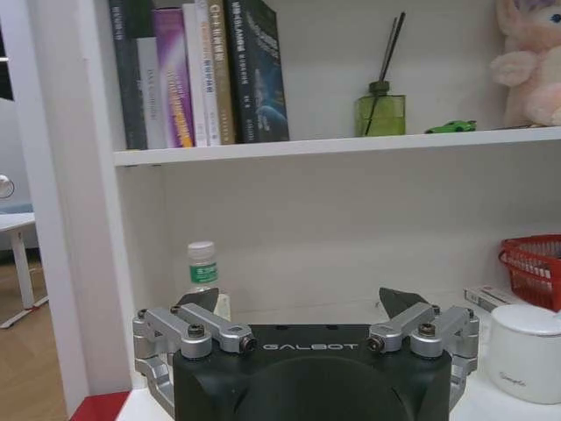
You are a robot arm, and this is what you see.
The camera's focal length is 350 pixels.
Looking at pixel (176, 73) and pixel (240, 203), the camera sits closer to pixel (176, 73).
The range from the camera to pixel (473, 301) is 72.1 cm.
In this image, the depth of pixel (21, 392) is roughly 175.2 cm.
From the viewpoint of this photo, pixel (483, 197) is 76.2 cm away.
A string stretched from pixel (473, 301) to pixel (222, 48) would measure 68.1 cm.
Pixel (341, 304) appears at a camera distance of 75.7 cm.
